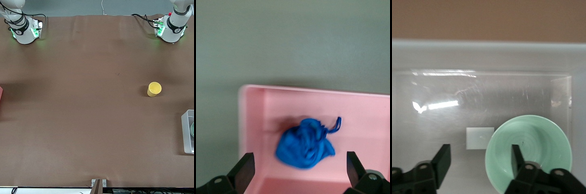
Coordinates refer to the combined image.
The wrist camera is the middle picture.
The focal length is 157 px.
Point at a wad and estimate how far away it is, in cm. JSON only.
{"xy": [304, 143], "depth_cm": 31.3}
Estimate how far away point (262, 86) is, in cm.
24.2
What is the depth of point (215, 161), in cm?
36.2
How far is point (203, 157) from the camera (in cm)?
35.9
